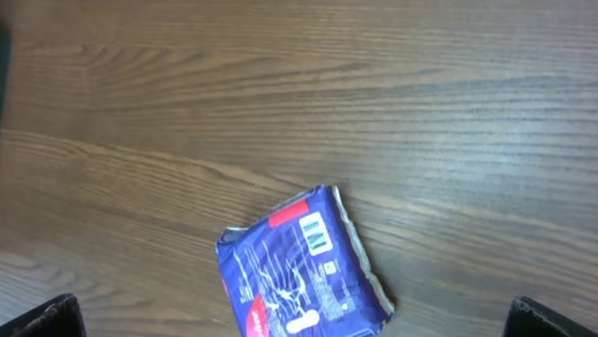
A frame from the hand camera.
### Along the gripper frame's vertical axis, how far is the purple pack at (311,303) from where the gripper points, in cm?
18.5 centimeters down

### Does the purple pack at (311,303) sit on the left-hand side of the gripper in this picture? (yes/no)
No

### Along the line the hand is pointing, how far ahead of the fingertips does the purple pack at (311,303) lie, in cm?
20.5 centimeters

